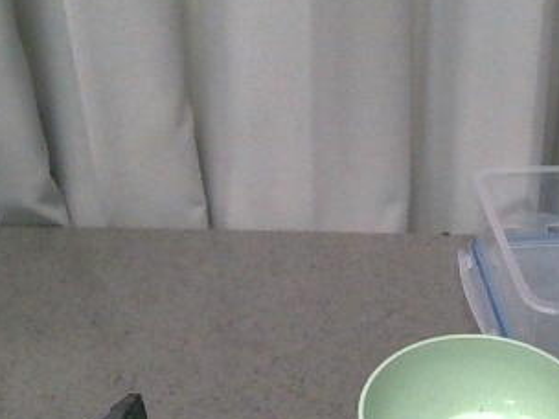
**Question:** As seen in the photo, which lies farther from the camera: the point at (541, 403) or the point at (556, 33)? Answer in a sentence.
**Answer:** Of the pair the point at (541, 403) and the point at (556, 33), the one farther out is the point at (556, 33).

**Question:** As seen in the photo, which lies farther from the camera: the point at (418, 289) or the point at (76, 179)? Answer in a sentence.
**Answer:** Of the pair the point at (418, 289) and the point at (76, 179), the one farther out is the point at (76, 179).

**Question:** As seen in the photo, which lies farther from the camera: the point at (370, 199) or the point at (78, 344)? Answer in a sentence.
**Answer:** Of the pair the point at (370, 199) and the point at (78, 344), the one farther out is the point at (370, 199).

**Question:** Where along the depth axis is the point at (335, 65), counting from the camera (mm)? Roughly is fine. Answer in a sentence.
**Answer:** The z-distance from the camera to the point at (335, 65) is 625 mm.

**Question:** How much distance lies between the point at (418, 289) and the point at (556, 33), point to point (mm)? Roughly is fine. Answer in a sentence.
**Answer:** The distance separating the point at (418, 289) and the point at (556, 33) is roughly 248 mm.

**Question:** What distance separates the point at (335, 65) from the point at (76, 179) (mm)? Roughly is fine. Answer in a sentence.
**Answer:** The distance separating the point at (335, 65) and the point at (76, 179) is roughly 282 mm.

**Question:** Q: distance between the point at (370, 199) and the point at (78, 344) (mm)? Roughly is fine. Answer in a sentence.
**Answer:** From the point at (370, 199) to the point at (78, 344) it is 287 mm.

